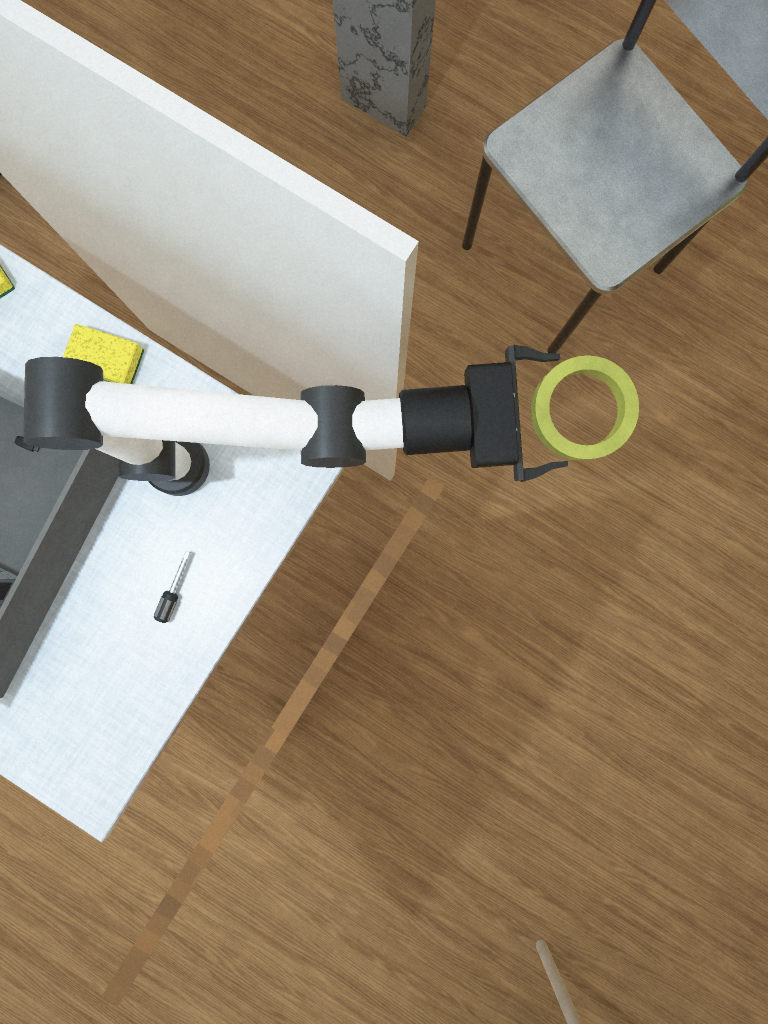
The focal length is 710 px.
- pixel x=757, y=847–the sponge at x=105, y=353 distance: 193 cm
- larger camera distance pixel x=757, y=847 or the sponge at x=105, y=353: pixel x=757, y=847
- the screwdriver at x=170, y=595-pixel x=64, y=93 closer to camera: pixel x=64, y=93
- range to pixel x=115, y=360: 99 cm
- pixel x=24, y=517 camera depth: 100 cm
